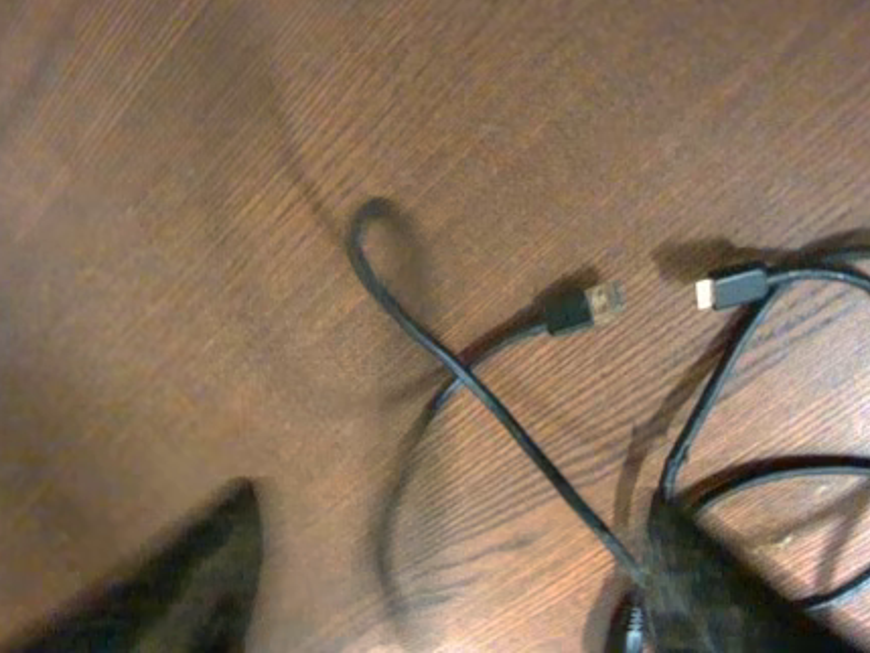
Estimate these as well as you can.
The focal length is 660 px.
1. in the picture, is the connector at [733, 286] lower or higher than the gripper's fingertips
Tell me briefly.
The connector at [733, 286] is higher in the picture.
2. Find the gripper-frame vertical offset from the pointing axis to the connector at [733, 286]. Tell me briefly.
You'd move 35 mm down.
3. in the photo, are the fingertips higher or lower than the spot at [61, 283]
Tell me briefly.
In the photo, the fingertips appear lower than the spot at [61, 283].
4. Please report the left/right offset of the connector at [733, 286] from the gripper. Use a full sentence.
The off-center distance of the connector at [733, 286] from the gripper centerline is 105 mm right.
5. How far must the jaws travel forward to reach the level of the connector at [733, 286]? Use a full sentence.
Ignoring sideways offset, the connector at [733, 286] is ahead of the fingertips along the gripper's pointing direction by 160 mm.
